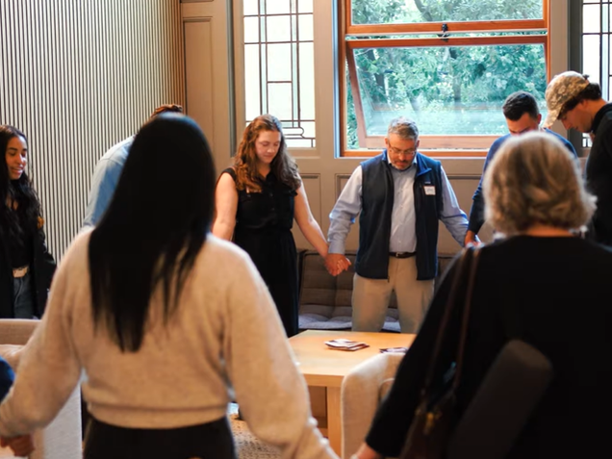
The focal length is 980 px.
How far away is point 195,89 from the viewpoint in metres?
7.76

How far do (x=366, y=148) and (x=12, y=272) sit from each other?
11.5 ft

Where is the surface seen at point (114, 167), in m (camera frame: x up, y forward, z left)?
(0.27, 4.33, 0.84)

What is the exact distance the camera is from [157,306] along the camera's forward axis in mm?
1848

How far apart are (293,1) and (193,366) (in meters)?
6.01

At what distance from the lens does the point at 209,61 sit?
25.2 ft

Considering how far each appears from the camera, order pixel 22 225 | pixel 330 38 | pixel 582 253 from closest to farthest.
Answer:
pixel 582 253, pixel 22 225, pixel 330 38

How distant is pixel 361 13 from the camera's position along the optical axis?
297 inches

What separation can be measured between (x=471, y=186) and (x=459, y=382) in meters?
5.42

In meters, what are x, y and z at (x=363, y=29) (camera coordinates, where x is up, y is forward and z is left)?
(1.53, 7.50, -0.44)

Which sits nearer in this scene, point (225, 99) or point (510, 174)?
point (510, 174)

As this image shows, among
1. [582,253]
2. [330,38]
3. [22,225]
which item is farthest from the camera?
[330,38]

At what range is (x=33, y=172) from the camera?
5910mm

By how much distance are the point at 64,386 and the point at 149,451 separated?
283 mm

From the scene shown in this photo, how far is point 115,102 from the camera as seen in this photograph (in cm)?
686

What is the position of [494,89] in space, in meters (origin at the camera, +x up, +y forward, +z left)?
(1.05, 7.36, -1.42)

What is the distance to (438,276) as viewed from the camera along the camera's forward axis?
6.73 m

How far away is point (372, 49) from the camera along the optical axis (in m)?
7.56

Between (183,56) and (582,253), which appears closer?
(582,253)

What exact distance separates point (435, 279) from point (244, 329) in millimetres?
4431

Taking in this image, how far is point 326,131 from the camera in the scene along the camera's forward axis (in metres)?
7.49

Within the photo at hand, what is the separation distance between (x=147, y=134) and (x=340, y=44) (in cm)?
581

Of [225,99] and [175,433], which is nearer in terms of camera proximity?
[175,433]
